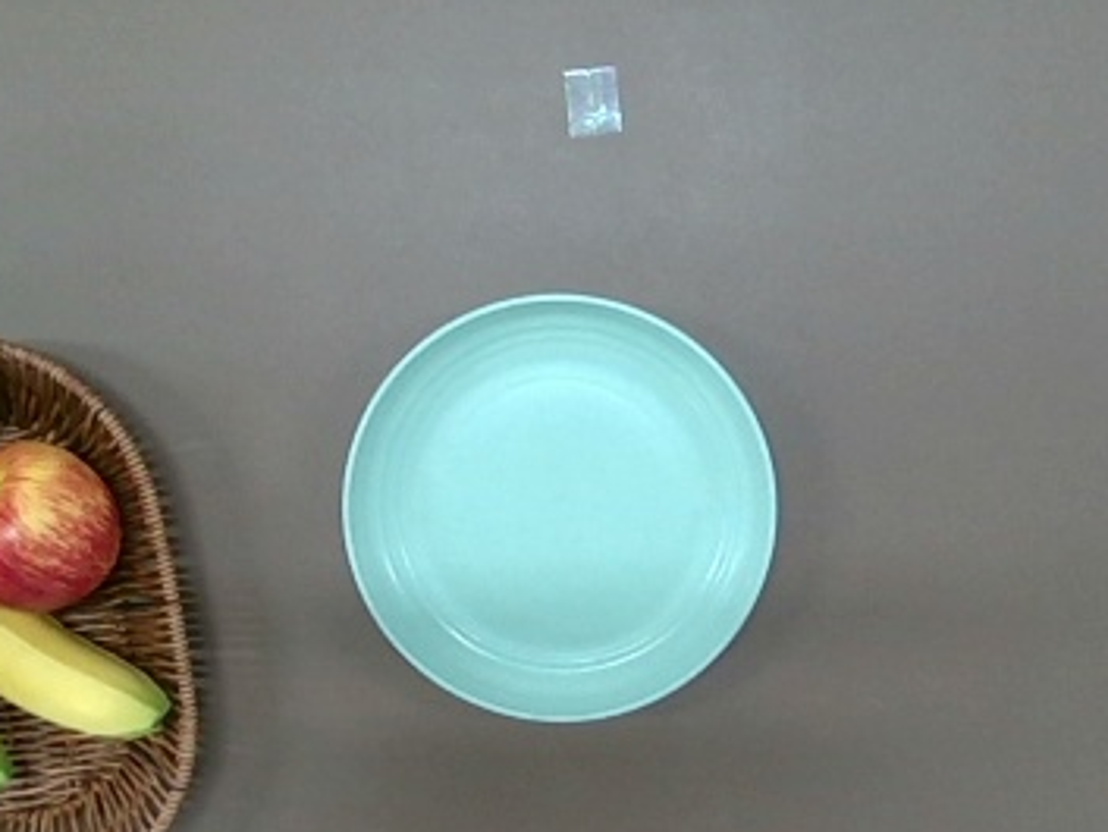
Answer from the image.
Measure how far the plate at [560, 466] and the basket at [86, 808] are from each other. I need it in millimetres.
286 mm

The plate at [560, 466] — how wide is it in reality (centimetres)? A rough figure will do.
20 cm

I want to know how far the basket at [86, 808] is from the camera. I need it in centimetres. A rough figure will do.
59 cm

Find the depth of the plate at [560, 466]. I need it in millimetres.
572 mm

